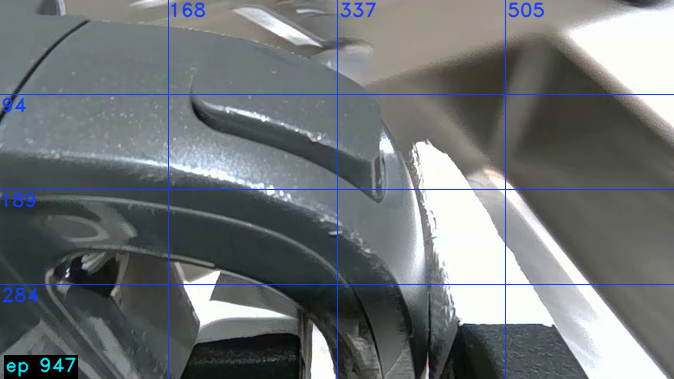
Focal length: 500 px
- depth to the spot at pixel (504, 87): 517 millimeters
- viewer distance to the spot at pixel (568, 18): 514 millimeters
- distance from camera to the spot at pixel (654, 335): 498 millimeters
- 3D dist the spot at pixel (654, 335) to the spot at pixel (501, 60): 308 millimeters
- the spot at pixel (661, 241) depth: 459 millimeters
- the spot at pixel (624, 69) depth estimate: 475 millimeters
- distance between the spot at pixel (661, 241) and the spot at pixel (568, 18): 234 millimeters
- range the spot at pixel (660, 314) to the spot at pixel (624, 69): 233 millimeters
